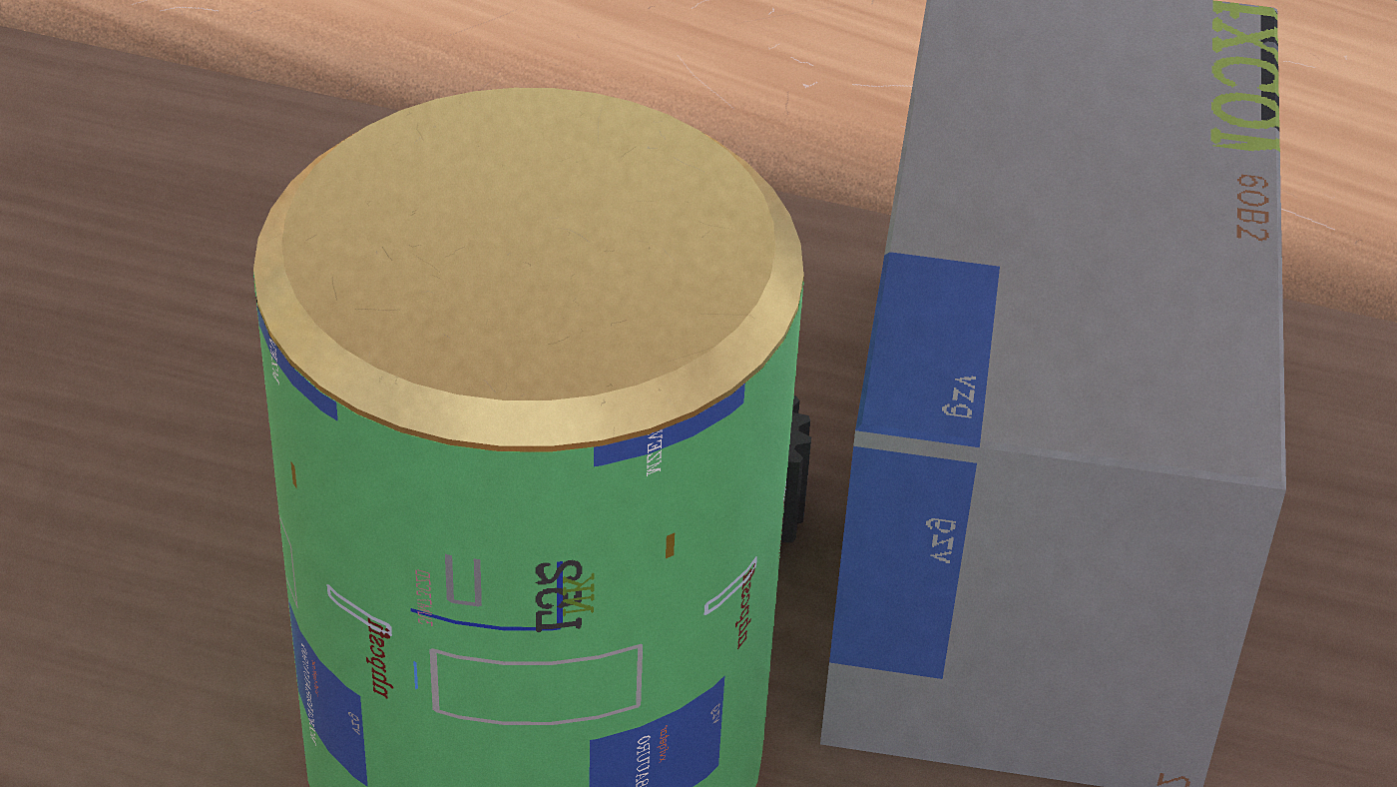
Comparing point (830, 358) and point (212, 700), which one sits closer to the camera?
point (212, 700)

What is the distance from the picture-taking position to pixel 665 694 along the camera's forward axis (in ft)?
1.16

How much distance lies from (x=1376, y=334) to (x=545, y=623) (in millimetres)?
228

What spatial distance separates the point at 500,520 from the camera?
32.1 cm

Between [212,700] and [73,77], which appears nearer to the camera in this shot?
[212,700]

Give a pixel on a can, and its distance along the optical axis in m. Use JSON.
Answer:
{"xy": [530, 444], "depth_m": 0.312}

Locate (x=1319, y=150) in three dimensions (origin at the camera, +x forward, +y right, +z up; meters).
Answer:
(0.556, 0.138, 0.054)

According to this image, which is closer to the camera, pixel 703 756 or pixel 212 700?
pixel 703 756

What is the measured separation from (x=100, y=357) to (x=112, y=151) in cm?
6.4

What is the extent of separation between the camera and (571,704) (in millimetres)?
347

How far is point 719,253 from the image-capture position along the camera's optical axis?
1.098ft

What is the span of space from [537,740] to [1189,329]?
118mm

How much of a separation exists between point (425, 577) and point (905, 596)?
88mm

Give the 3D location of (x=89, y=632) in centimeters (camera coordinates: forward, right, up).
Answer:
(42.6, -10.4, -4.1)

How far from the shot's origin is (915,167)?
41.0 cm

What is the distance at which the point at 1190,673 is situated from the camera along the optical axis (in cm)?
38.8

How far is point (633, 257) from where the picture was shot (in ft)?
1.09

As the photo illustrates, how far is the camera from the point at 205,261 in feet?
1.64
